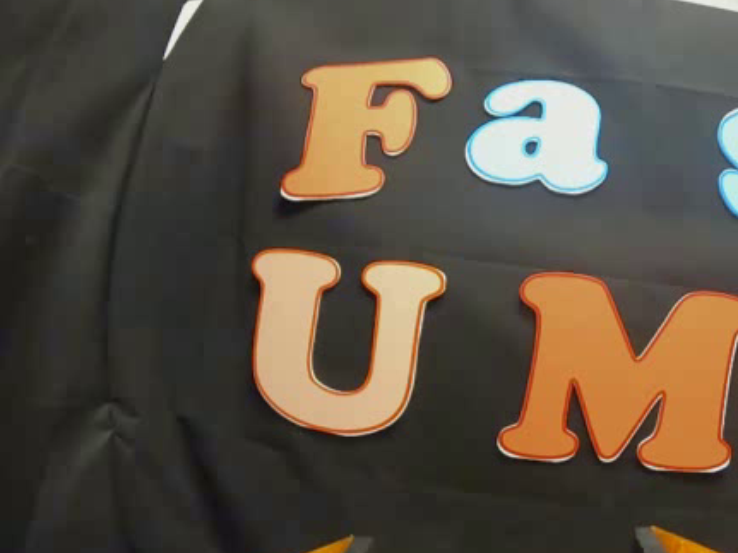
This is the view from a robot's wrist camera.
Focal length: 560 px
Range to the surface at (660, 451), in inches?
~24.3 inches
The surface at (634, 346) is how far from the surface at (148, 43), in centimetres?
~98.9 centimetres
